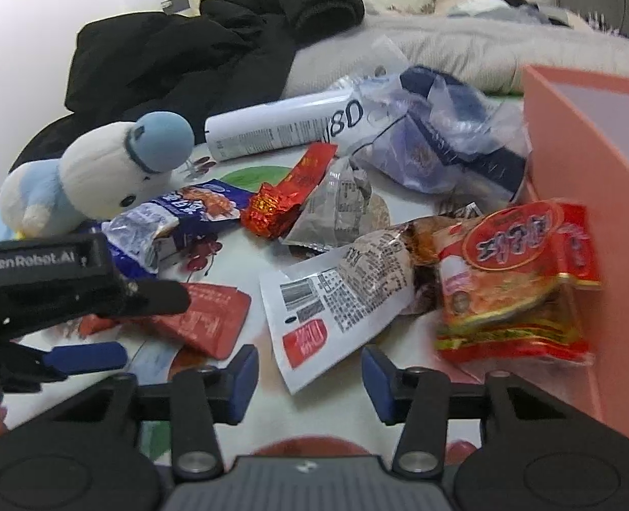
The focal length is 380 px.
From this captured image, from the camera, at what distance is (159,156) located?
33.8 cm

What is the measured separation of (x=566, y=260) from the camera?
5.54 inches

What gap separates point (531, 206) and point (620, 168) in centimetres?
5.7

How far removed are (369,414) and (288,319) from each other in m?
0.080

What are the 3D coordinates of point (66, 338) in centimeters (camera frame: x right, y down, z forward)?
(-20.8, 6.9, 26.2)

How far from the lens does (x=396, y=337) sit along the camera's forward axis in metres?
0.219

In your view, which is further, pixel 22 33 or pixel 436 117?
pixel 22 33

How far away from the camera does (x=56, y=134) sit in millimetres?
560

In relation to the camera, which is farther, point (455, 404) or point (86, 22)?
point (86, 22)

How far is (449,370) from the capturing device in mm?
193

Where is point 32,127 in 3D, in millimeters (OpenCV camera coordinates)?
(-1131, -526, 1144)

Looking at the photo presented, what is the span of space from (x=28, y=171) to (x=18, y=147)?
1159 millimetres

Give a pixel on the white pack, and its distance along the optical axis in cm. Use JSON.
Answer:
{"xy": [333, 300], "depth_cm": 22.6}

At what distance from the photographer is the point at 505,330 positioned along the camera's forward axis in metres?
0.166

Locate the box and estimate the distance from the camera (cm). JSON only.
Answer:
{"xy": [572, 162], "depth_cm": 16.9}

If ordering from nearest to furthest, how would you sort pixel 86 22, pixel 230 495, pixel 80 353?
pixel 230 495, pixel 80 353, pixel 86 22

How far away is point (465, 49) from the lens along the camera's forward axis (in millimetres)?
507

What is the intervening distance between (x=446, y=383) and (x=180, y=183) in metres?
0.401

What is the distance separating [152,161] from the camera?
0.339 metres

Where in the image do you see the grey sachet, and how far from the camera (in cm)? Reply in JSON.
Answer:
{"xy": [343, 208], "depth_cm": 27.1}

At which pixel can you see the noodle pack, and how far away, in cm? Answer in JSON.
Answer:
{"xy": [516, 279], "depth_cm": 16.1}
